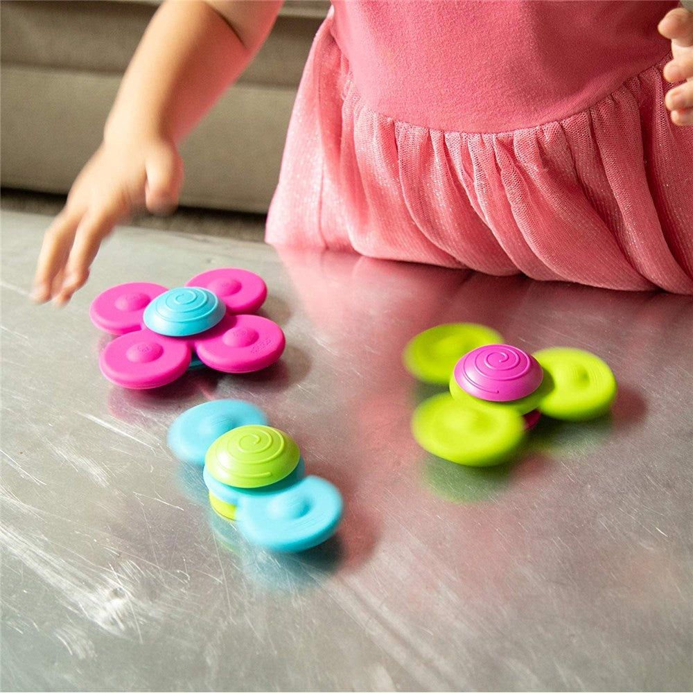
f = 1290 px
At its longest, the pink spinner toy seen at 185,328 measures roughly 9.6 cm.
